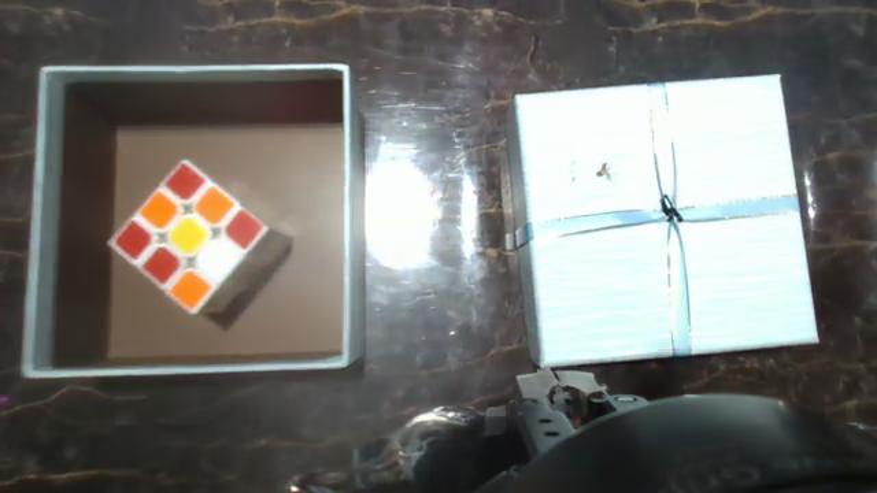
Operator: How wide does the colourful puzzle cube measure? (Unit: centimetres)
Robot: 6.9
Operator: what is distance of the flat pale lid to the camera
(Unit: centimetres)
Robot: 33.8
